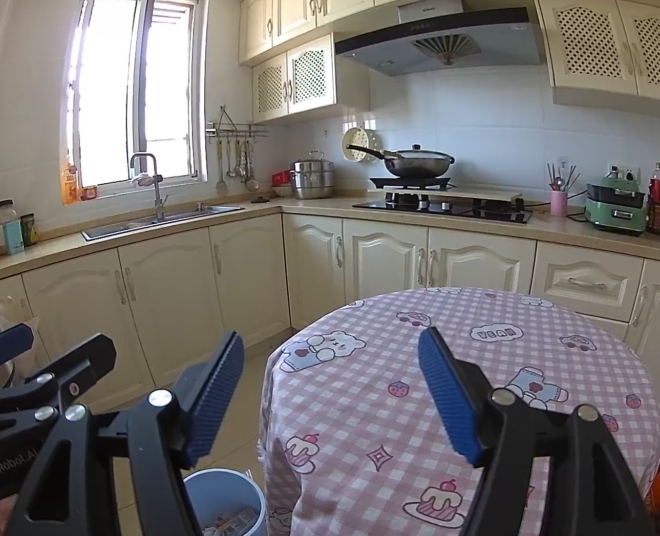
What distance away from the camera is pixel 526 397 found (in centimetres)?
30.4

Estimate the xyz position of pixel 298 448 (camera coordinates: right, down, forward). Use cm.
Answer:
(-3.1, 17.8, 27.3)

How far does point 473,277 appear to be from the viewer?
40.64 inches

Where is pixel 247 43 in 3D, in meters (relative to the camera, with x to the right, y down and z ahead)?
(-0.559, -1.495, 1.669)

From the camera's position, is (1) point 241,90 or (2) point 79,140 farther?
(1) point 241,90

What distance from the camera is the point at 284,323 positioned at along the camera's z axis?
176.0 centimetres

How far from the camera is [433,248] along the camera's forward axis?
1109mm

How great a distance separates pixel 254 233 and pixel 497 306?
1200mm

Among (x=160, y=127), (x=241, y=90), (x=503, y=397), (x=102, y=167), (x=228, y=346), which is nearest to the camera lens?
(x=503, y=397)

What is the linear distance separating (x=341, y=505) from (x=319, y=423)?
10.6 cm

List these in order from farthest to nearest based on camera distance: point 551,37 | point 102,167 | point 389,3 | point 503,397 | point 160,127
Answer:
point 160,127
point 102,167
point 389,3
point 551,37
point 503,397

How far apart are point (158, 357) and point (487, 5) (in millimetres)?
2141

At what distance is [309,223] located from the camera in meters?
1.497

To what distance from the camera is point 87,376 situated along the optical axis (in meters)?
0.093

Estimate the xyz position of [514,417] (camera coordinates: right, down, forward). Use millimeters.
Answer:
(50, 42, 69)

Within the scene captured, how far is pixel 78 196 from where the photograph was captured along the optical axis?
4.060ft

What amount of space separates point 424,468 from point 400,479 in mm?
26

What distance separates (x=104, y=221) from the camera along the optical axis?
1.369 m

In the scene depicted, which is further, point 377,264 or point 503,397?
point 377,264

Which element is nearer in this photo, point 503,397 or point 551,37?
point 503,397

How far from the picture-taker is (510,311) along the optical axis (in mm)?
518

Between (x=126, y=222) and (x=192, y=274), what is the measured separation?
586mm

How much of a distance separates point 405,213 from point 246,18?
179.2cm
